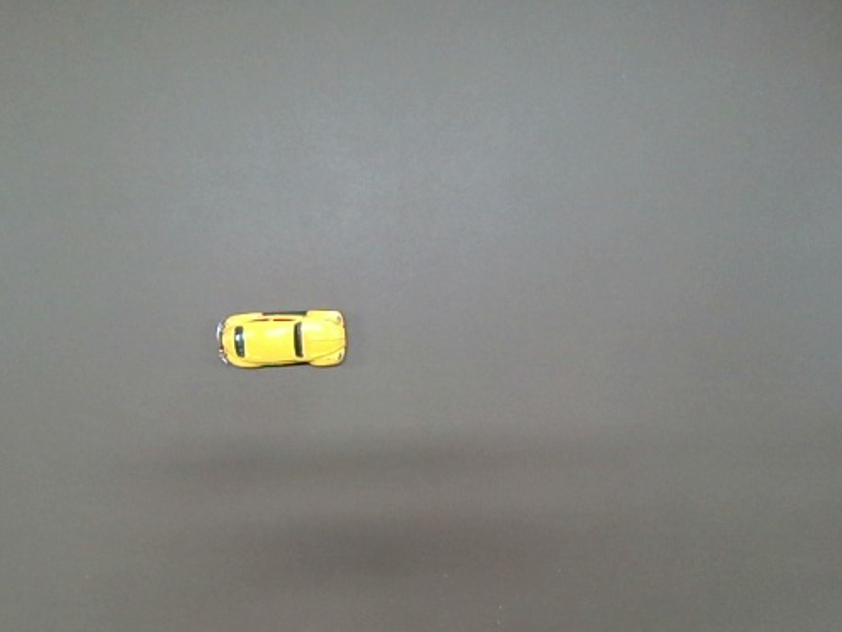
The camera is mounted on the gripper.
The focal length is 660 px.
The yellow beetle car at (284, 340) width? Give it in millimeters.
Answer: About 44 millimeters across.
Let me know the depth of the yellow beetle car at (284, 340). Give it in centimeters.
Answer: Roughly 55.2 centimeters from the viewpoint.
